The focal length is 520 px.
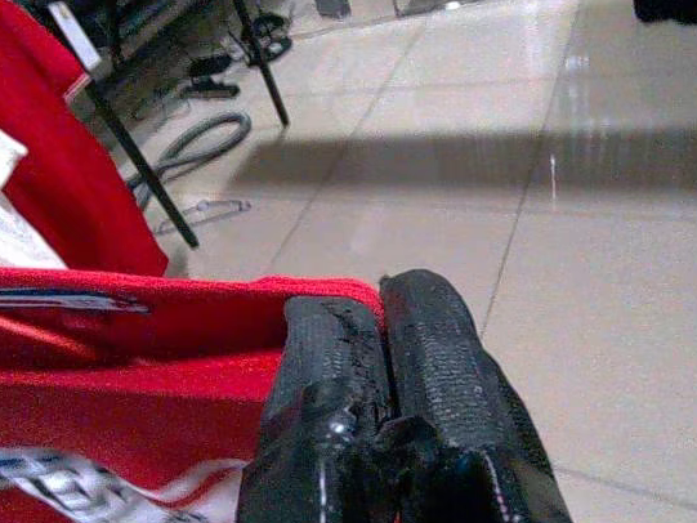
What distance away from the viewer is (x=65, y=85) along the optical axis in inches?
36.11

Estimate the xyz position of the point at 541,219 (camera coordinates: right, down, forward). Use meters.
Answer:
(0.412, -0.089, 1.105)

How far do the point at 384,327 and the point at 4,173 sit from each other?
0.95 meters

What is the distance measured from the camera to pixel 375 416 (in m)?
0.06

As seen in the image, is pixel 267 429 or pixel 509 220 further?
pixel 509 220

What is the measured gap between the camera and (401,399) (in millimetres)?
64

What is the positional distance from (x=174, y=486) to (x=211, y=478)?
0.088 feet

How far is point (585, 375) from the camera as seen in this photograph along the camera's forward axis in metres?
0.86

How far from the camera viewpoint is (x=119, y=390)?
0.379 feet

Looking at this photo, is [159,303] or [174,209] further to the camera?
[174,209]

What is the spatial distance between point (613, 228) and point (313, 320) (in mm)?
1097

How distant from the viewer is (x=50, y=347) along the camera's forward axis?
124mm

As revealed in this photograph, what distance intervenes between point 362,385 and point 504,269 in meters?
1.04

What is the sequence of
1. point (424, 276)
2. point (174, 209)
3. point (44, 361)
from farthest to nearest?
point (174, 209) → point (44, 361) → point (424, 276)

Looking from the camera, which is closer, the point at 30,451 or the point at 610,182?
the point at 30,451

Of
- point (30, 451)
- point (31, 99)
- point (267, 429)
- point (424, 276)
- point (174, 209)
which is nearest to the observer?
point (267, 429)

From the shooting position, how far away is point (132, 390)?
11.4 cm

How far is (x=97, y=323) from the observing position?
0.12m

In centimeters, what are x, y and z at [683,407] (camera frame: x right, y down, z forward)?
(50.9, 22.2, 79.0)

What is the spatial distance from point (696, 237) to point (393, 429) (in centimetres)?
110.4

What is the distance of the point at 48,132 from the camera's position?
3.110 feet

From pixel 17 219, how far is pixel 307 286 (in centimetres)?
101.5

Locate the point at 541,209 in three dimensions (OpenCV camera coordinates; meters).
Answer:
(0.419, -0.113, 1.123)
